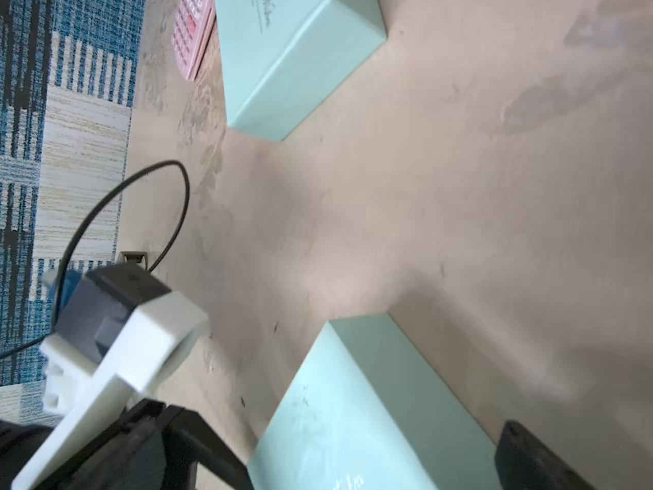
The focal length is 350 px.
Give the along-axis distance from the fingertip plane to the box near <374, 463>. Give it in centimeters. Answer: 0.8 cm
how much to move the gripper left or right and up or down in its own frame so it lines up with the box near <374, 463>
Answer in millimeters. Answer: 15 mm to the right / 20 mm down
